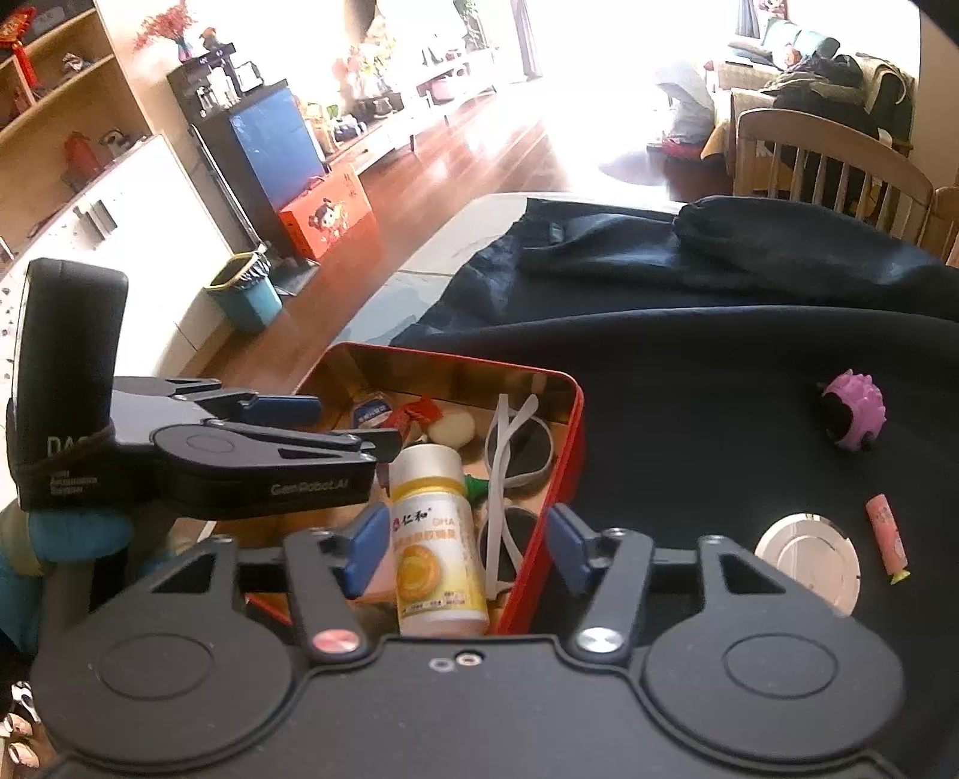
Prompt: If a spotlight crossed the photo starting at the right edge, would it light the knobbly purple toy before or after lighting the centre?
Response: before

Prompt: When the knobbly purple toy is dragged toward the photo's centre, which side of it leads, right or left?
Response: left

